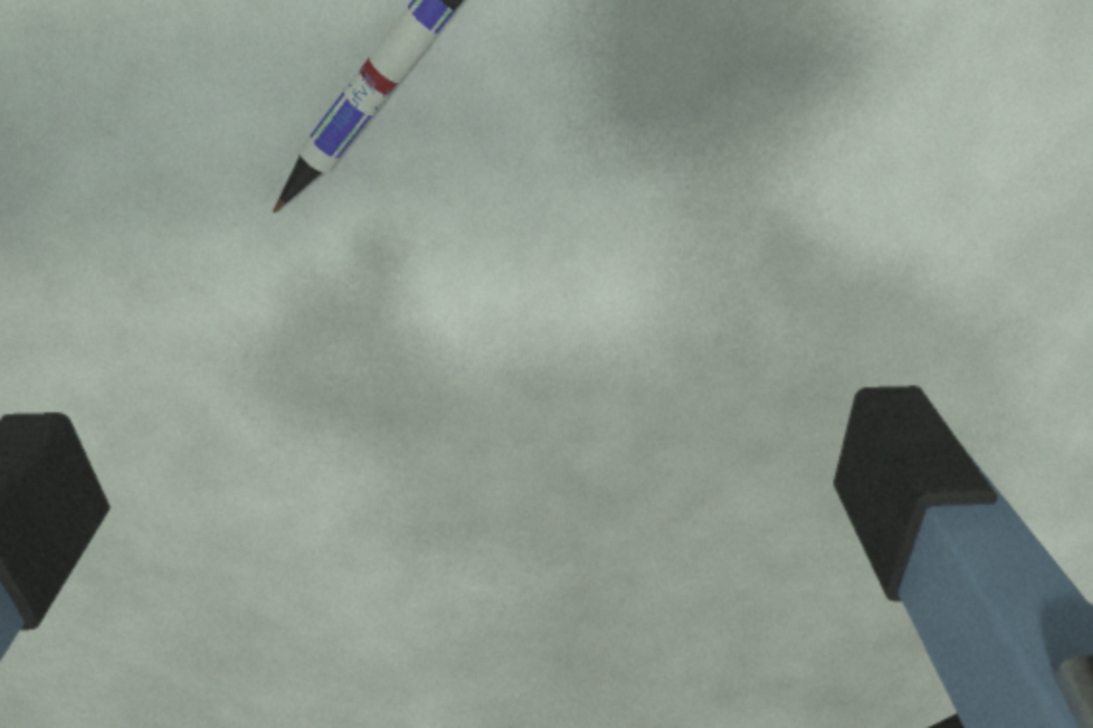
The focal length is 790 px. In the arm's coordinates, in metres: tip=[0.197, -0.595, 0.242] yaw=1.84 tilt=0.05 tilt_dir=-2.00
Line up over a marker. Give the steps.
Marker: at (380, 74)
Spot straight below the gripper: (526, 74)
Gap right in the image ≈ -0.052 m
Gap up in the image ≈ 0.004 m
Image right, in the arm's axes = (cos(yaw), sin(yaw)) = (cos(1.84), sin(1.84)) = (-0.266, 0.964)
Image up, in the arm's axes = (-sin(yaw), cos(yaw)) = (-0.964, -0.266)
Move = gap right * image right + gap up * image up = -0.052 * (-0.266, 0.964) + 0.004 * (-0.964, -0.266) = (0.010, -0.051) m
Goal = tip + move = (0.197, -0.595) + (0.010, -0.051) = (0.207, -0.646) m
Distance to move = sqrt(0.010^2 + (-0.051)^2) = 0.052 m
Lined up before the move (within 0.02 m)? 0.052 >= 0.02, so no
